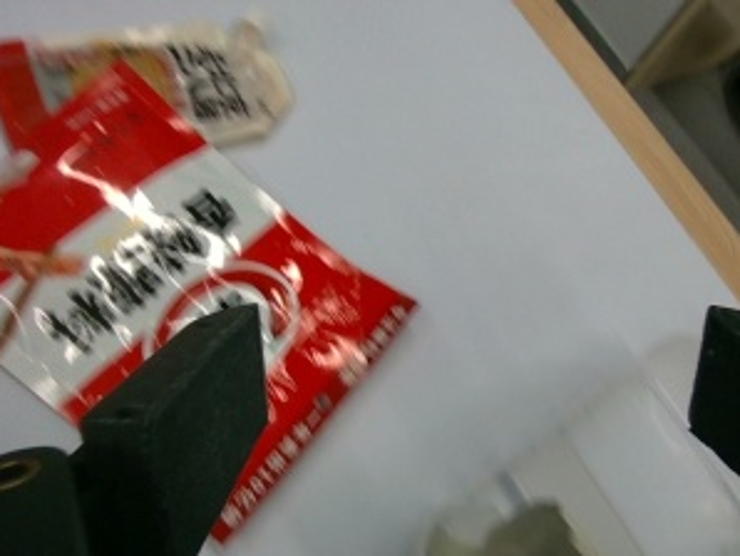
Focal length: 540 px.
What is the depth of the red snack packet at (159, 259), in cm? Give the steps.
Physical size: about 15.5 cm
Opposite edges: (44, 400), (235, 168)
Size in pixels = sqrt((235 - 44)^2 + (400 - 168)^2) = 301 px
Depth = focal length * physical size / size in pixels = 540 * 15.5 / 301 = 27.8 cm
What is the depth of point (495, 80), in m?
0.448
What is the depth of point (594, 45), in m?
1.562
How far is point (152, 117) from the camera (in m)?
0.303
